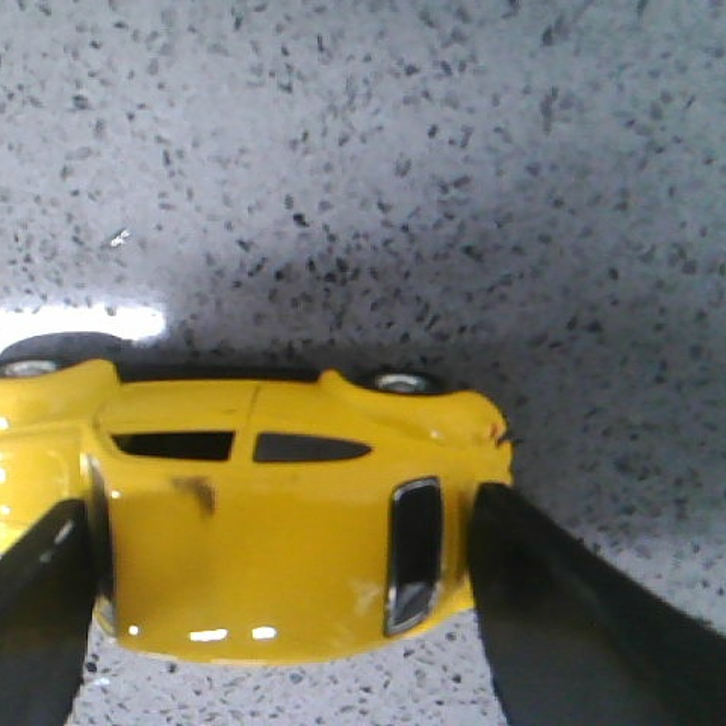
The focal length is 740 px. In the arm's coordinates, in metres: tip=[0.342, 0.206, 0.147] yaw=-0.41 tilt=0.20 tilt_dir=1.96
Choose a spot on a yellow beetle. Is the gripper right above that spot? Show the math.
Yellow beetle: pixel (283, 518)
Where the gripper would land: (295, 550)
Offset right in the image ≈ -0.001 m
Offset up in the image ≈ 0.009 m
Image right, in the arm's axes = (cos(yaw), sin(yaw)) = (cos(-0.41), sin(-0.41)) = (0.917, -0.399)
Image up, in the arm's axes = (-sin(yaw), cos(yaw)) = (0.399, 0.917)
Move = offset right × image right + offset up × image up = -0.001 × (0.917, -0.399) + 0.009 × (0.399, 0.917) = (0.003, 0.009) m
New position = tip + move = (0.342, 0.206) + (0.003, 0.009) = (0.345, 0.215) m
Length of the move = √(0.003² + 0.009²) = 0.009 m
Lined up (within 0.02 m)? 0.009 < 0.02, so yes
